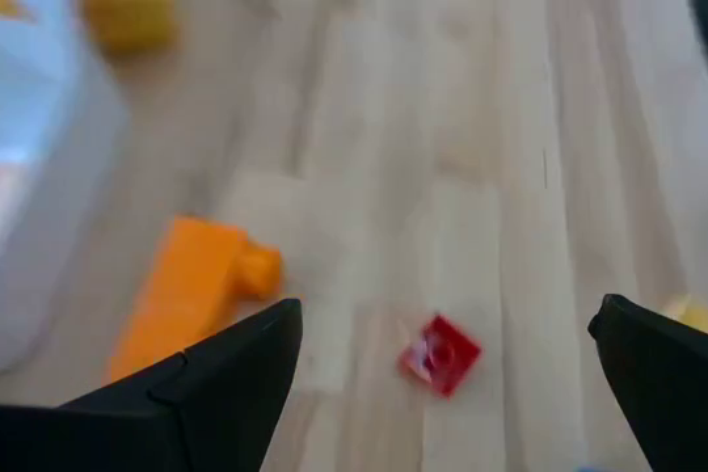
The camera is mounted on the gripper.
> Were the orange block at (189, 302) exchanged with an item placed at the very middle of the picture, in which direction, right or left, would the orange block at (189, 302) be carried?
right
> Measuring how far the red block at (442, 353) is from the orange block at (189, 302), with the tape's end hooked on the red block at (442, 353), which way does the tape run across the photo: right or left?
left
